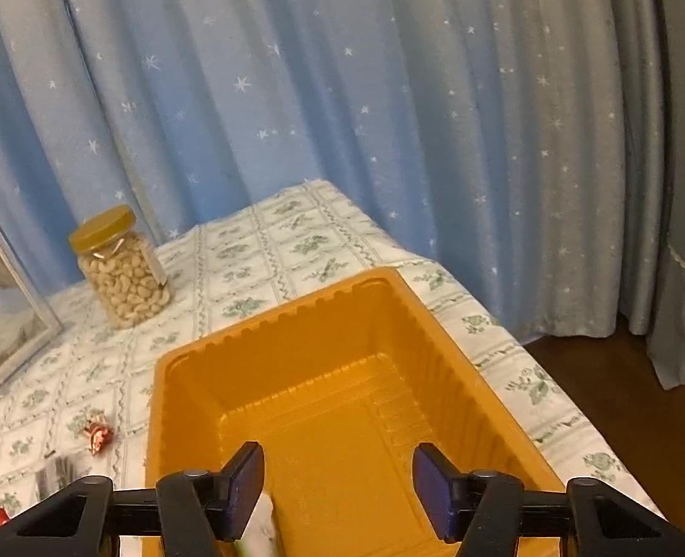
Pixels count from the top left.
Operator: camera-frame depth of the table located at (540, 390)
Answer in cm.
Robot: About 30.5 cm
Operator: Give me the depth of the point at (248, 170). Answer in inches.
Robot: About 33.0 in
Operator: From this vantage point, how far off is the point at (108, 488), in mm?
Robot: About 78 mm
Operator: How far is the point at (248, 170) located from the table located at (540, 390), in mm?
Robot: About 681 mm
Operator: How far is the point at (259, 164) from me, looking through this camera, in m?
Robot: About 0.833 m
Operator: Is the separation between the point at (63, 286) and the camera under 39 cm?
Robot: No
